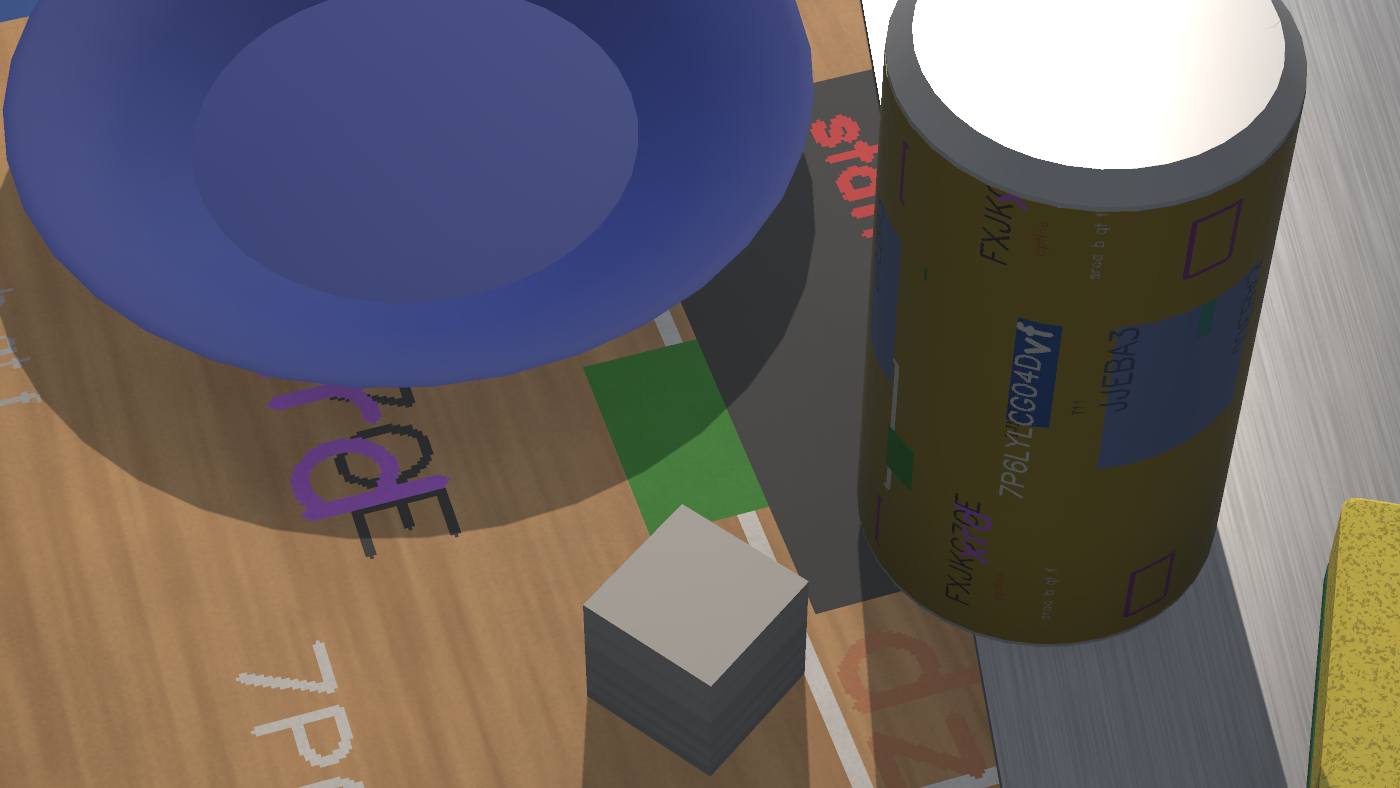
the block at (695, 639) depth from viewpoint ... 54.1 cm
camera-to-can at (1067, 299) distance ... 49.5 cm
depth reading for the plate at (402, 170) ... 64.4 cm
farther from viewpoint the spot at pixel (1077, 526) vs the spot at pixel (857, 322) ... the spot at pixel (857, 322)
